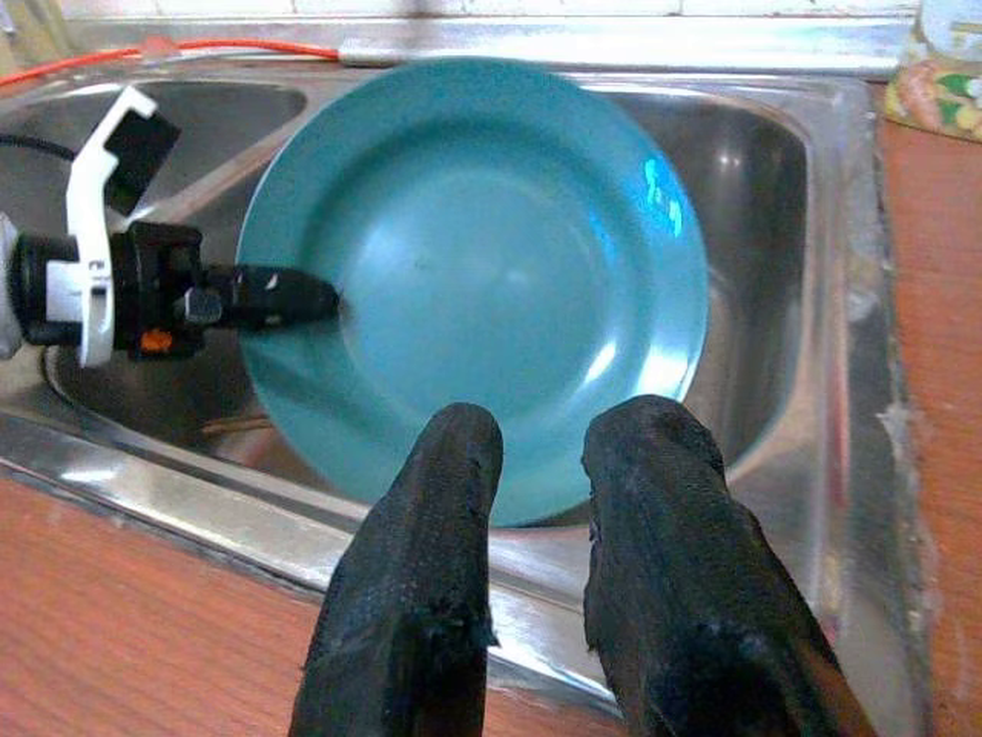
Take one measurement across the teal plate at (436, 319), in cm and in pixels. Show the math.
True size ≈ 21.0 cm
Edge pixels: (304, 459), (628, 120)
Apparent size = √((628 − 304)² + (459 − 120)²) = 469 px
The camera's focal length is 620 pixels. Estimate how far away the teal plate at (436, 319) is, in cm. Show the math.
Distance from the camera = focal length × true size / apparent size = 620 × 21.0 / 469 = 27.8 cm
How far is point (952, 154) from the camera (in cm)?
32.9
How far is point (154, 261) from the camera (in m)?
0.25
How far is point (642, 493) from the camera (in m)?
0.07
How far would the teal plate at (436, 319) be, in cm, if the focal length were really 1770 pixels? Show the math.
Distance from the camera = focal length × true size / apparent size = 1770 × 21.0 / 469 = 79.3 cm
